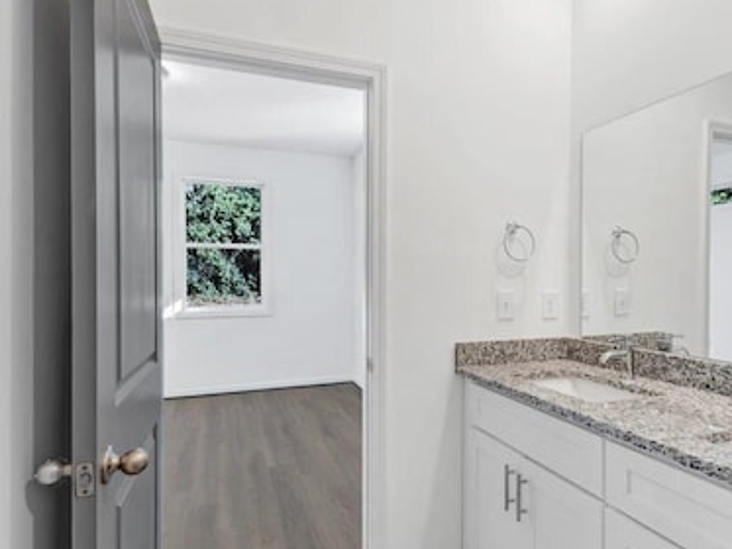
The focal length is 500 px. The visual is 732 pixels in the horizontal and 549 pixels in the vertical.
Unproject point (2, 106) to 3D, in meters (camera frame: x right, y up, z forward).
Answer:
(-0.59, 0.27, 0.87)

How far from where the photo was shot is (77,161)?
2.83 feet

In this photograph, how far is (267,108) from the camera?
13.5 feet

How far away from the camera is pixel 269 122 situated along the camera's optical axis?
4.52m

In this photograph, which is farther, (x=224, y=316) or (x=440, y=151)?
(x=224, y=316)

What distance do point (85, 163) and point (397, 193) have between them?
4.24ft

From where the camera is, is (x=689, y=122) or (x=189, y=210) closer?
(x=689, y=122)

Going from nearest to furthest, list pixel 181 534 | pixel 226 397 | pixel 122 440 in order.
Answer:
1. pixel 122 440
2. pixel 181 534
3. pixel 226 397

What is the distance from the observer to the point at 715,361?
162 cm

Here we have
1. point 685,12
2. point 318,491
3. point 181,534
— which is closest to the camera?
point 685,12

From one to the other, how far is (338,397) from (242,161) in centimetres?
268

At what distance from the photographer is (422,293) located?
2.05 meters

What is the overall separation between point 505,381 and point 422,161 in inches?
36.8

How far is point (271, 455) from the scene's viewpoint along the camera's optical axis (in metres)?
3.60

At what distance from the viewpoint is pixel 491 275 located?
215 cm

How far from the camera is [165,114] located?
435 cm

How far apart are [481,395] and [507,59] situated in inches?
57.5

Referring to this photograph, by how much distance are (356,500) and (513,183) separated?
1954mm

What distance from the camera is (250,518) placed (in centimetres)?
268

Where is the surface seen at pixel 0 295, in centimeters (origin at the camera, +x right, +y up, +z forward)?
(-57, -3, 84)

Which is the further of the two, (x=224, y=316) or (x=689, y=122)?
(x=224, y=316)

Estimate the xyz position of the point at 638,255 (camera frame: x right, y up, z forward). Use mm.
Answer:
(1148, 77, 2000)

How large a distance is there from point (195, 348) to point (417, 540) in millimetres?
3821
